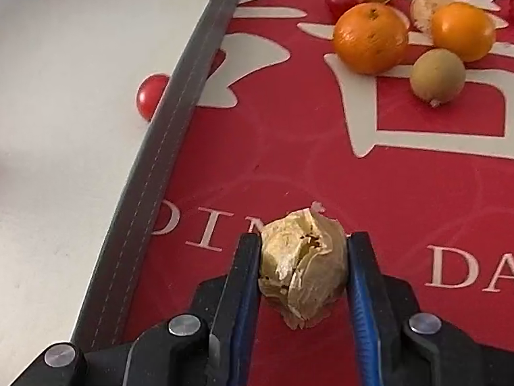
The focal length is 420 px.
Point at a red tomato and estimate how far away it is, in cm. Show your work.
Pixel: (152, 87)
Edges: (140, 115), (158, 73)
Span in pixels = sqrt((158 - 140)^2 + (115 - 73)^2) = 46 px
Physical span: about 2.0 cm
Distance = focal length * physical span / span in pixels = 420 * 2.0 / 46 = 18.3 cm
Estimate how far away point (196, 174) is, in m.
0.170
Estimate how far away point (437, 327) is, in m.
0.074
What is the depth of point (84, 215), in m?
0.152
